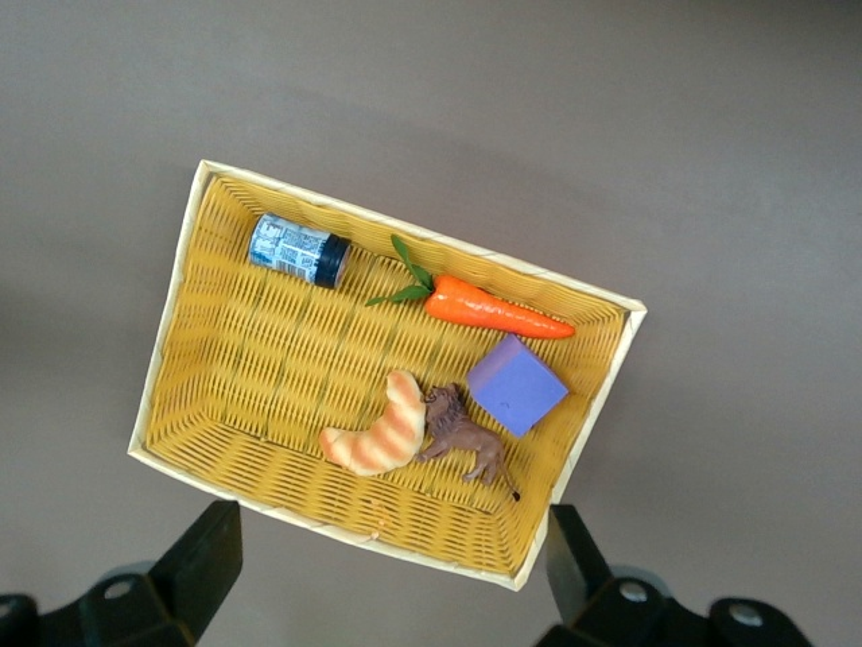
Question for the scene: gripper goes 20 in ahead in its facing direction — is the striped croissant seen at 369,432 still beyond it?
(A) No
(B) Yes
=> A
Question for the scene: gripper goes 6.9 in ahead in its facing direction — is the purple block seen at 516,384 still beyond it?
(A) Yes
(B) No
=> A
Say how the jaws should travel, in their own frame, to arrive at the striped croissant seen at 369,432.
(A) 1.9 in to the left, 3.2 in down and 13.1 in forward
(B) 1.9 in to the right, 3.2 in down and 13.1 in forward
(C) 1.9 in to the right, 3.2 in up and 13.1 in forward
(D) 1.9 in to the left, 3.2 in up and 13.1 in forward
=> A
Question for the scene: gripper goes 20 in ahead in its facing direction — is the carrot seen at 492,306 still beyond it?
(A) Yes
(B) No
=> B
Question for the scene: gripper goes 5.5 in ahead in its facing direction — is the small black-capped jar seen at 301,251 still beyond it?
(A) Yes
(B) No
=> A
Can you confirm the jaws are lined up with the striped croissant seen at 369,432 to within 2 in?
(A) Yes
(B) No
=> B
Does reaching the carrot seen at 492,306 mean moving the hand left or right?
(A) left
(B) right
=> B
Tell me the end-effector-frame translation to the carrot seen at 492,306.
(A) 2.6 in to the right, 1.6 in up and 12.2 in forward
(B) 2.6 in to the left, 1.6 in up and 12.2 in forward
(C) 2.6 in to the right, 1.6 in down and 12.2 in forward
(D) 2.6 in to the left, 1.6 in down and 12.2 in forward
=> A
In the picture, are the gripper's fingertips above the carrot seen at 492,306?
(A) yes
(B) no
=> B
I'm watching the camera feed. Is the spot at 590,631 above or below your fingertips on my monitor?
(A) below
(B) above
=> A
